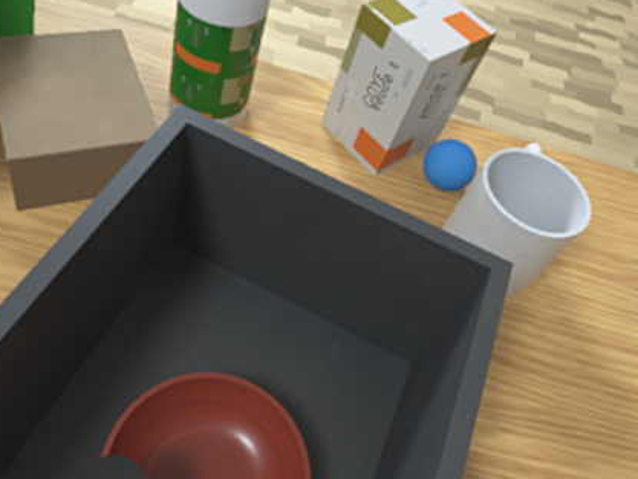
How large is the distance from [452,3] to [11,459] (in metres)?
0.418

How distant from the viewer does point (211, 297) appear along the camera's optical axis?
41.7 cm

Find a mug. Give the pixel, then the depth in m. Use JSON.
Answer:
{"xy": [528, 201], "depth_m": 0.497}

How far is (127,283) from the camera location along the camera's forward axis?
0.379 meters

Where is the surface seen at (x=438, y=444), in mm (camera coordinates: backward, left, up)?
(-282, -51, -88)

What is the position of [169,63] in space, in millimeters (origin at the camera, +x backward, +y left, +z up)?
(-540, 131, 154)

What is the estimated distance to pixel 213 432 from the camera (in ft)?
1.195

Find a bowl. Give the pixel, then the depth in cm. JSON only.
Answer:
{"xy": [213, 475], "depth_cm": 35.1}

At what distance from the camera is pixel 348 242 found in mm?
363

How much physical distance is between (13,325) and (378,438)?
0.227m

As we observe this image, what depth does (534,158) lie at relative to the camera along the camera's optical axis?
46.8 cm

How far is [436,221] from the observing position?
20.09 inches

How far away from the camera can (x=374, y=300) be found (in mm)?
393

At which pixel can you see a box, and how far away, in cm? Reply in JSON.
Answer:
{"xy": [404, 74], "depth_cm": 44.8}

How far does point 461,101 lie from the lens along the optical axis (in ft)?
5.486
